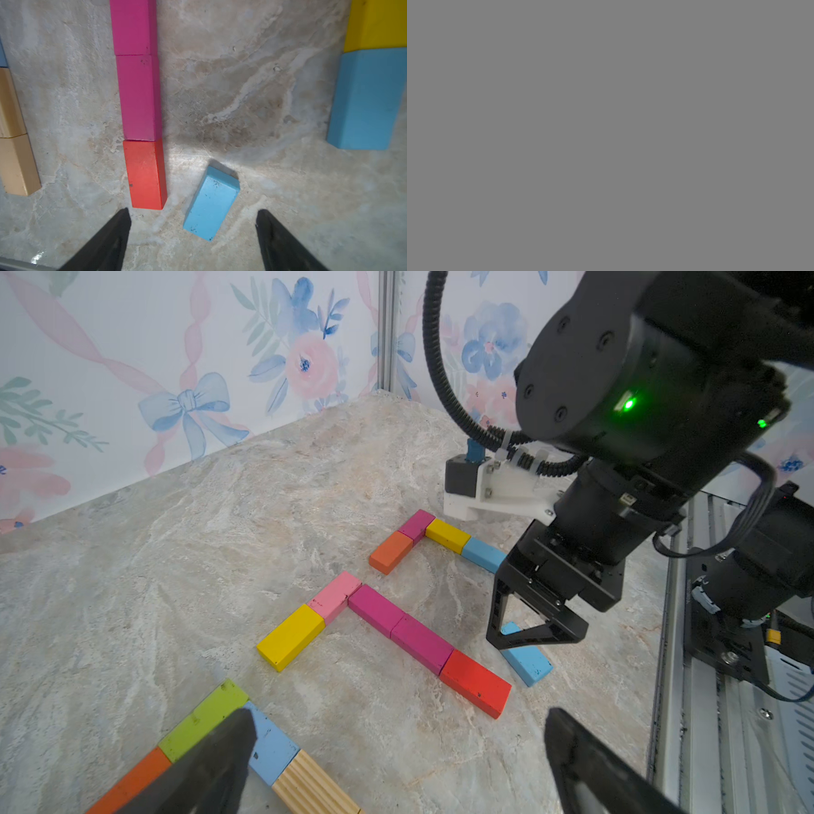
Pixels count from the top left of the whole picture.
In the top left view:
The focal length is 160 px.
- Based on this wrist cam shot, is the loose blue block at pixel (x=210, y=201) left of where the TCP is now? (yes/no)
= No
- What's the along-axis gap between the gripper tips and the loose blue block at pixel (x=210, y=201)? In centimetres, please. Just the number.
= 3.3
